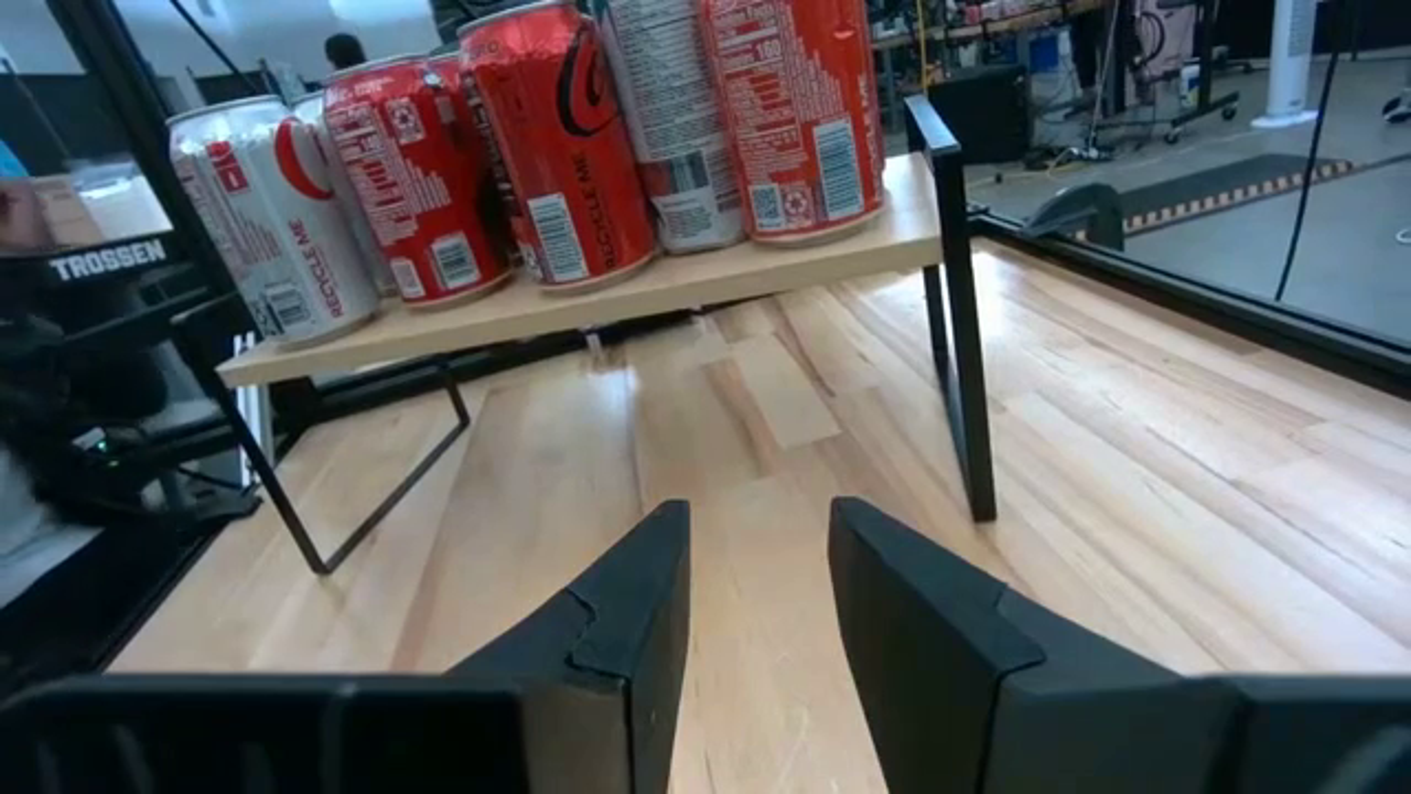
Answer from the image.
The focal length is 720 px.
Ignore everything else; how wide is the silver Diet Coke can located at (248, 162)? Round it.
6 centimeters.
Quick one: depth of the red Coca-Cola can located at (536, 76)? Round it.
30 centimeters.
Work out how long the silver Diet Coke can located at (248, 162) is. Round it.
12 centimeters.
